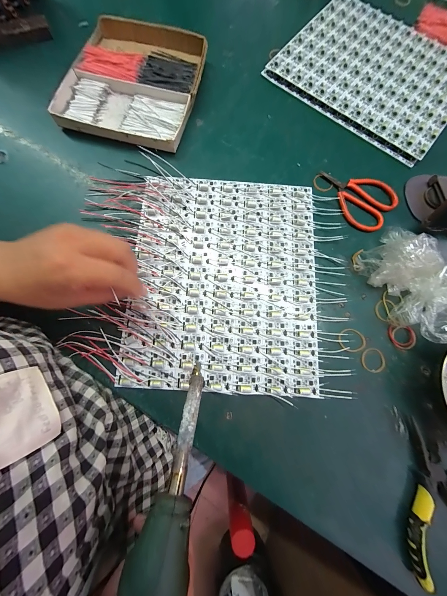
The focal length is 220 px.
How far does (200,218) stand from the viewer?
300 mm

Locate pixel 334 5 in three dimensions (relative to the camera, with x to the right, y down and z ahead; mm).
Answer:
(192, -507, 374)

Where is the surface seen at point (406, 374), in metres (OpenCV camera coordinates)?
(0.227, 0.095, 0.267)

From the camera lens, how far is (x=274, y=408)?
10.08 inches

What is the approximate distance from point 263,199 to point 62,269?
0.850ft

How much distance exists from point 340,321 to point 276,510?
37.83 inches

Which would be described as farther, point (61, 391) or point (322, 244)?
point (322, 244)

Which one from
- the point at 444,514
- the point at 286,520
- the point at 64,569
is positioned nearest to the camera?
the point at 64,569

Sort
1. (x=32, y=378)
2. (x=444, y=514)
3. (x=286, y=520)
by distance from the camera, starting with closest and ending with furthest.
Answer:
1. (x=32, y=378)
2. (x=444, y=514)
3. (x=286, y=520)

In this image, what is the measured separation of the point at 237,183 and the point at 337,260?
178mm

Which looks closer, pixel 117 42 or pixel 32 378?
pixel 32 378

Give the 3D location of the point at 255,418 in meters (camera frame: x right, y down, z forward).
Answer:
(0.038, 0.143, 0.255)

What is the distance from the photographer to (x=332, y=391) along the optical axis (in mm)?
259

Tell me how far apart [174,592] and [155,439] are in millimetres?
151

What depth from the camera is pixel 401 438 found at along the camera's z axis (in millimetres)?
252

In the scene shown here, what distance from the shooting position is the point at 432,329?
0.247m

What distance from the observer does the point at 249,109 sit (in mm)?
338

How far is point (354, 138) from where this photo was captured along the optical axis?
34.0 cm

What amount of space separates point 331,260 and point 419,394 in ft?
0.637

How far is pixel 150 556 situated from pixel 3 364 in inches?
6.45

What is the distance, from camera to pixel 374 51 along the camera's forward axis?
0.357 m

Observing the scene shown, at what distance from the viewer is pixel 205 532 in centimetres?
77.7
